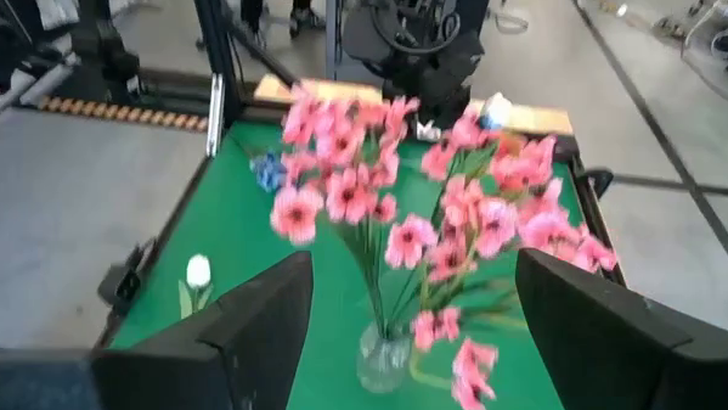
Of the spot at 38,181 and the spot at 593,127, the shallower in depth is the spot at 38,181.
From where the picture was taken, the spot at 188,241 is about sixty-seven centimetres away.
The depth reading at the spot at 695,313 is one hundred fifty-two centimetres.
